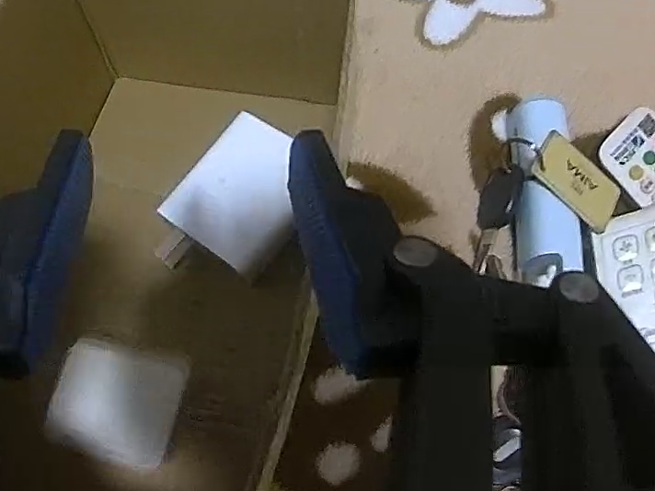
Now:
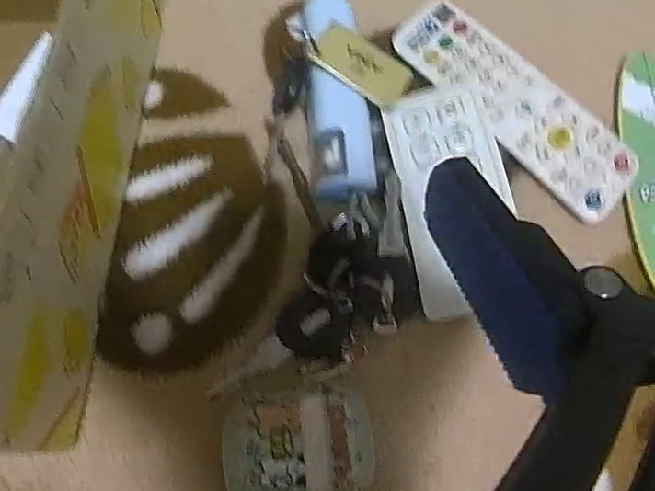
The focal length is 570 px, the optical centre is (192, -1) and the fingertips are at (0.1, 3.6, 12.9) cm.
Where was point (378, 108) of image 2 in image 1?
[589, 229]
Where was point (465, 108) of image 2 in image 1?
out of view
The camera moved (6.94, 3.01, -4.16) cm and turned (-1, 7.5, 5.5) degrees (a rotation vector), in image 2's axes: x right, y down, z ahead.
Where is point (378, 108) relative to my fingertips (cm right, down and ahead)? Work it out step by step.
In image 1: (589, 229)
Lens distortion: too large to triangulate
Estimated depth ~ 25.4 cm
Right of the camera ~ 8.8 cm
Down from the camera ~ 5.1 cm
From the fingertips = (right, down, depth) - fingertips = (8.8, 5.1, 25.4) - (0.1, 3.6, 12.9) = (8.7, 1.5, 12.5) cm
If I closed now, would that point be between the fingertips? no
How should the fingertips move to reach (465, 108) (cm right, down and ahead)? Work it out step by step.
In image 1: out of view, so can't triangulate
Estimated depth ~ 23.3 cm
Right of the camera ~ 12.4 cm
Down from the camera ~ 5.0 cm
From the fingertips = (right, down, depth) - fingertips = (12.4, 5.0, 23.3) - (0.1, 3.6, 12.9) = (12.3, 1.4, 10.4) cm
If I closed now, would that point be between the fingertips? no
